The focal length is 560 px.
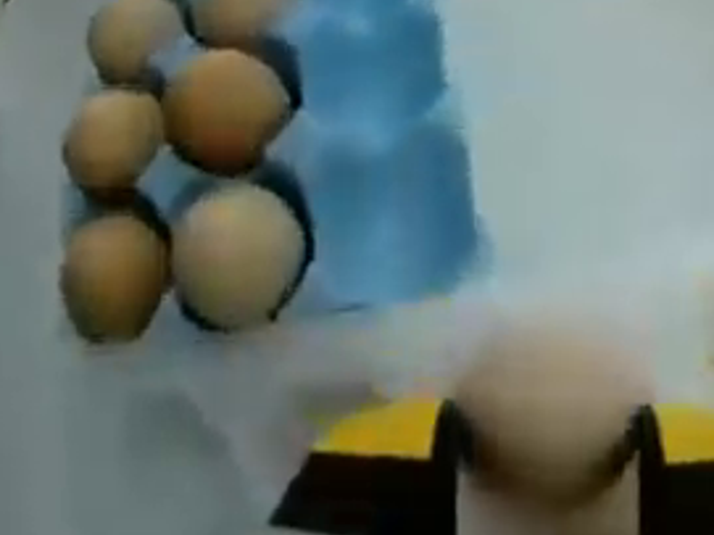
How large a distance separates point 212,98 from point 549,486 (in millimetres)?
133

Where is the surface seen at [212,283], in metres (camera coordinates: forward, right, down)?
(0.142, -0.038, 0.005)

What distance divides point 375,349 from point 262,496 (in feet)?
0.166

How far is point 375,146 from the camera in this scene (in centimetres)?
16.3

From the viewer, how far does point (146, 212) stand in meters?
0.167

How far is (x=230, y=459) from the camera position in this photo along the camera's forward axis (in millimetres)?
141

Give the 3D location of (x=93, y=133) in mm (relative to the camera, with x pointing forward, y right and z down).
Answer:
(164, -89, -36)

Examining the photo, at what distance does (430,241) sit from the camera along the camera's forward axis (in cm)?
14.7

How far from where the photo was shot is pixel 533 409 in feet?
0.341

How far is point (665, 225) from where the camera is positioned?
153 mm

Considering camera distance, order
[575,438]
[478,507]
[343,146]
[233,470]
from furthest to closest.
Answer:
[343,146], [233,470], [478,507], [575,438]

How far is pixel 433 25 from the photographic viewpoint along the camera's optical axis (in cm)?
16.6

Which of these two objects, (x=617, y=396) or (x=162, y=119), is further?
(x=162, y=119)

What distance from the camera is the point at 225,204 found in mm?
149

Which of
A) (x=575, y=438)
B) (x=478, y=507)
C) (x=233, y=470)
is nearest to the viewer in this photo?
(x=575, y=438)

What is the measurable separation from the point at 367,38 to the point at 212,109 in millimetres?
61

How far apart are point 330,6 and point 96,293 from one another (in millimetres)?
124

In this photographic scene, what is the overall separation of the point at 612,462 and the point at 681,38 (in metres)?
0.170

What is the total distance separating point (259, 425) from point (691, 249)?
124 millimetres

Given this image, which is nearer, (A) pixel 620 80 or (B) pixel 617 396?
(B) pixel 617 396

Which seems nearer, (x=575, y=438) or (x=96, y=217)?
(x=575, y=438)

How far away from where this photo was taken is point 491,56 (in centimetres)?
19.2

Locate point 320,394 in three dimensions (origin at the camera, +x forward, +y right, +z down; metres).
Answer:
(0.139, -0.011, 0.032)
